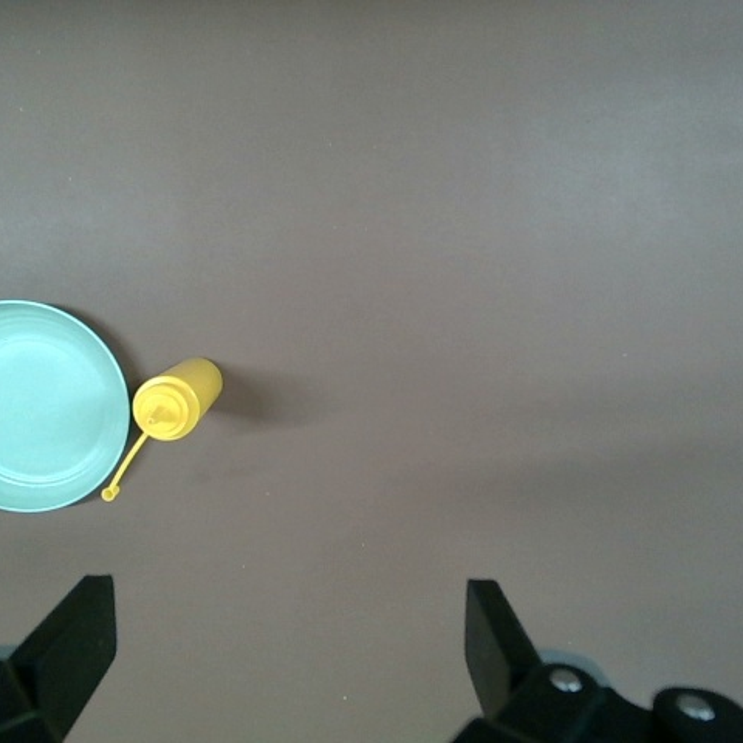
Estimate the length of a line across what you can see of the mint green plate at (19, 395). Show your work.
True span ≈ 19.7 cm
Edge pixels: (20, 301), (20, 511)
Apparent span = 511 - 301 = 210 px
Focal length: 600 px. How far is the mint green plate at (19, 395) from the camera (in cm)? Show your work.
Depth = focal length · true span / apparent span = 600 · 19.7 / 210 = 56.3 cm
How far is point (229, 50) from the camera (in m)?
0.52
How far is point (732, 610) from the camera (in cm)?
61.5
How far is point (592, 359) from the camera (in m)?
0.57
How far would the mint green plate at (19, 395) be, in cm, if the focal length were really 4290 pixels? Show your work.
Depth = focal length · true span / apparent span = 4290 · 19.7 / 210 = 402.4 cm
